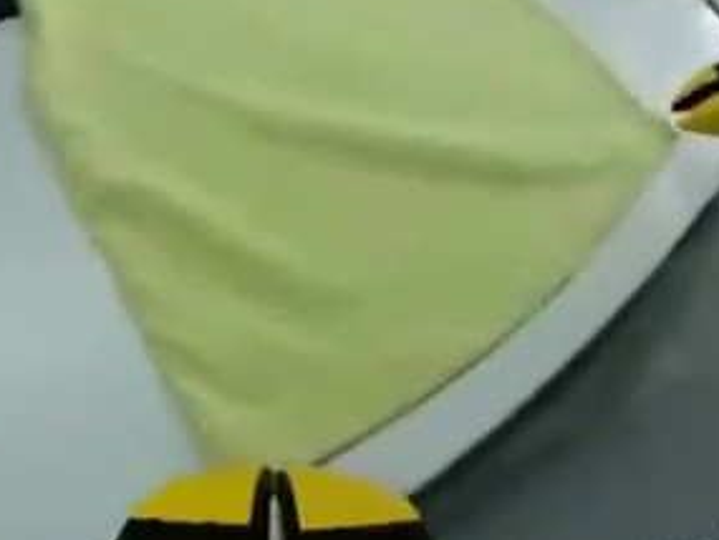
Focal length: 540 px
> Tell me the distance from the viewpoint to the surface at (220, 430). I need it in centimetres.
15.9 centimetres
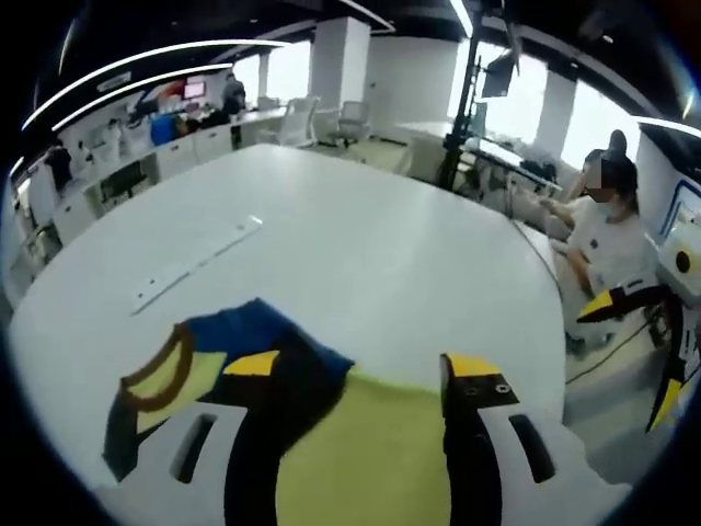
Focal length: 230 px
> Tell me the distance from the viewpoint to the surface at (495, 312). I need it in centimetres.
29.3 centimetres
